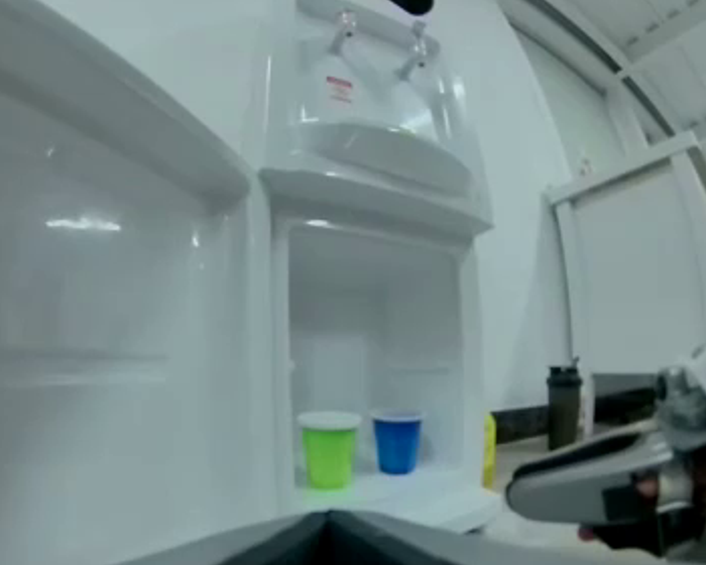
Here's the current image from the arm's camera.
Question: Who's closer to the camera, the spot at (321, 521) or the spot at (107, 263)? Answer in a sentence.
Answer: Out of the spot at (321, 521) and the spot at (107, 263), closest to the camera is the spot at (321, 521).

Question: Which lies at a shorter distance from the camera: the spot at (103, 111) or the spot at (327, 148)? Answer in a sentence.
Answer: Comparing how far the spot at (103, 111) and the spot at (327, 148) are from the camera, the nearer is the spot at (103, 111).

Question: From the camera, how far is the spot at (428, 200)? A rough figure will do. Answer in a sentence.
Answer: The picture puts the spot at (428, 200) at a depth of 0.33 metres.

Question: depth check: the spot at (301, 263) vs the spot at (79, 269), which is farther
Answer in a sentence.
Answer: As for the spot at (301, 263) and the spot at (79, 269), the farther away is the spot at (301, 263).

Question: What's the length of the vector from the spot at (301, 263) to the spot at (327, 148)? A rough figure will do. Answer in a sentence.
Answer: The distance separating the spot at (301, 263) and the spot at (327, 148) is roughly 0.15 metres.

